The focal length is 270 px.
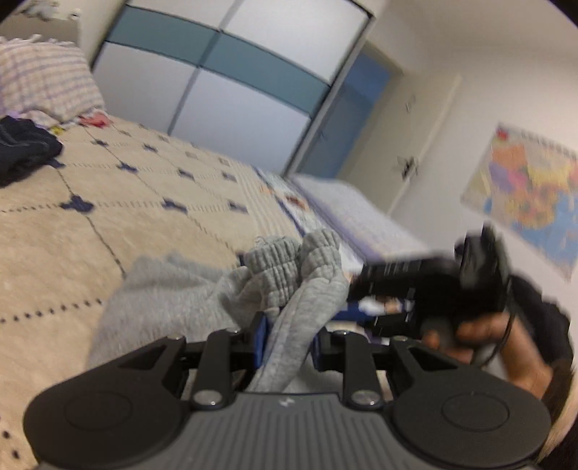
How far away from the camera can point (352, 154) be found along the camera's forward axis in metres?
2.698

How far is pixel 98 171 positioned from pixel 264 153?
144.4 centimetres

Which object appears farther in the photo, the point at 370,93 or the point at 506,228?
the point at 370,93

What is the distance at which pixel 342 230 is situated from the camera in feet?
3.140

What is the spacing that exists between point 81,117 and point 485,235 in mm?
1176

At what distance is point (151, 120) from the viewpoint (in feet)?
4.818

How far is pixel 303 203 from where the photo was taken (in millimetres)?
1130

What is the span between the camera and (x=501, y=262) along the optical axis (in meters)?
0.166

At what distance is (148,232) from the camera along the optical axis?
0.375 meters

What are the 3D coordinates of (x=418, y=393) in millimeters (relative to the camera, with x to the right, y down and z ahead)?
(34, 36, 57)

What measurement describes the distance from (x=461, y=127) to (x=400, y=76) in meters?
1.076

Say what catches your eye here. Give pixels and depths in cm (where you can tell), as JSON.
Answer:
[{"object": "wall map", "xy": [523, 202]}, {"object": "beige quilted bed", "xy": [108, 217], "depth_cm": 34.8}]

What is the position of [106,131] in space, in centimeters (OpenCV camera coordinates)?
(-68.6, -46.8, 77.6)

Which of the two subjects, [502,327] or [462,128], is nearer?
[502,327]

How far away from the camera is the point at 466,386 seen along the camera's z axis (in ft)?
0.181

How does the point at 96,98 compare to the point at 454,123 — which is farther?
the point at 454,123

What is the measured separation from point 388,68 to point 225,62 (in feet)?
6.119

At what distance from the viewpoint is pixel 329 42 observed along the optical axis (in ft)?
4.828
